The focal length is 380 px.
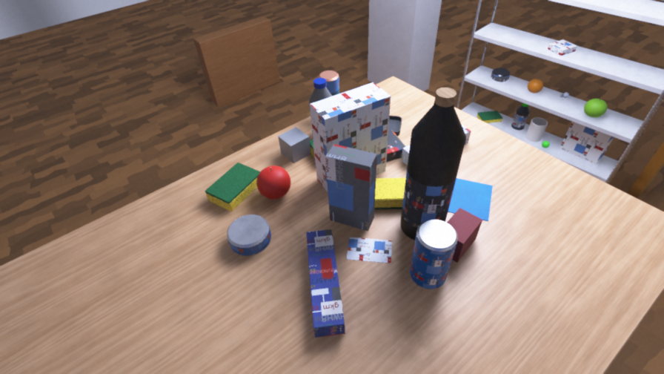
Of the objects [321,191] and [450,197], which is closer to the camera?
[450,197]

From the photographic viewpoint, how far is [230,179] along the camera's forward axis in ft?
2.861

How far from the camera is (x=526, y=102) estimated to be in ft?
5.813

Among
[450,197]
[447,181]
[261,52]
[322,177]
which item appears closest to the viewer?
[447,181]

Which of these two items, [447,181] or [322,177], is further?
[322,177]

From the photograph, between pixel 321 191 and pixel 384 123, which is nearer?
pixel 384 123

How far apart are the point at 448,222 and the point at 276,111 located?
6.852 ft

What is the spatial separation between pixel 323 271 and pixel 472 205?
1.194 ft

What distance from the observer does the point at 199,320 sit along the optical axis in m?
0.665

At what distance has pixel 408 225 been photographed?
2.468ft

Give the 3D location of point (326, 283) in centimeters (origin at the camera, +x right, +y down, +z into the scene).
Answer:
(-1.0, 16.8, 66.7)

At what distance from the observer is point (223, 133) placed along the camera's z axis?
8.123ft

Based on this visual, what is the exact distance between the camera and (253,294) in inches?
27.45

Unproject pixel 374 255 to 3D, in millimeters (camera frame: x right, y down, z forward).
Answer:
(83, 134, 744)

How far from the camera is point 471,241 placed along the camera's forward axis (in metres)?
0.738

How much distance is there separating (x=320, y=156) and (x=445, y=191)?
0.928 ft

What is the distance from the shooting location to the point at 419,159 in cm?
63.0

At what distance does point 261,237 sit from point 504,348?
18.24 inches

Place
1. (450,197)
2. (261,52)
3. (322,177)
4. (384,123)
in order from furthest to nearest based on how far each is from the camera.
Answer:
(261,52) > (322,177) > (384,123) > (450,197)

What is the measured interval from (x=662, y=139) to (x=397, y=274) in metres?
2.411

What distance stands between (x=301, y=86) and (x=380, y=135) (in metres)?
2.157

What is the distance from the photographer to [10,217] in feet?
6.662

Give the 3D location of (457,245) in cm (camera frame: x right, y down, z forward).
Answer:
(22.9, 10.6, 69.6)
